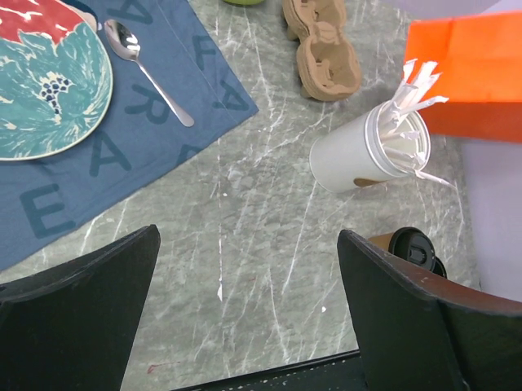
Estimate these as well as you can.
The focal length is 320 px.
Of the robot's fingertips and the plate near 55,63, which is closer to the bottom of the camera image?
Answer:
The robot's fingertips
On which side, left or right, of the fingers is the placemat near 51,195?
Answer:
Left
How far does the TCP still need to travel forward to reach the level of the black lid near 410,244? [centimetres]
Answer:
16.9 centimetres
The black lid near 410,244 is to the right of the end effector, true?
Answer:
Yep
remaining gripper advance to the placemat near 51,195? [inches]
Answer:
6.1 inches
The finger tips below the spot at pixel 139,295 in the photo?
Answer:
Nope
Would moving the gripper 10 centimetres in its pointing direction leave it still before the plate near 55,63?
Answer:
Yep
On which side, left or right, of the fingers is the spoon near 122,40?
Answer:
Left
